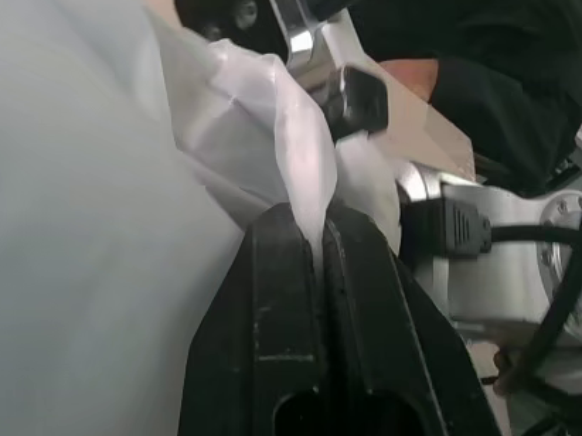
- camera to point (477, 33) distance pls
A rough figure will do. Reply in plain English.
- The depth of point (477, 33) is 89cm.
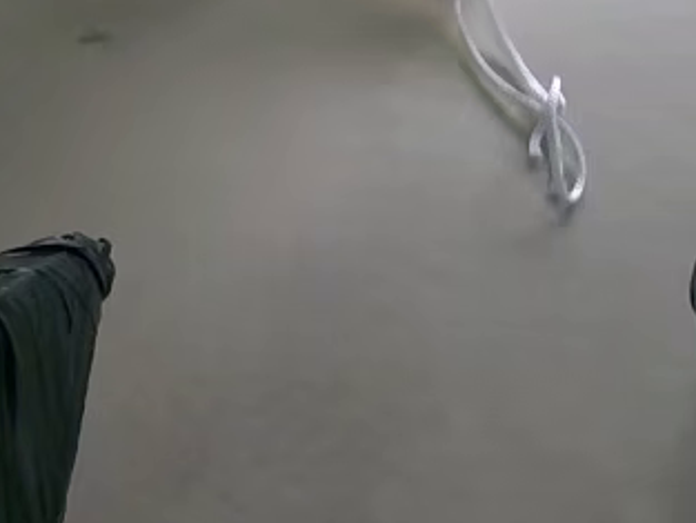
- camera to point (456, 43) distance pls
A rough figure will do. Reply in plain English.
- The depth of point (456, 43) is 27cm.
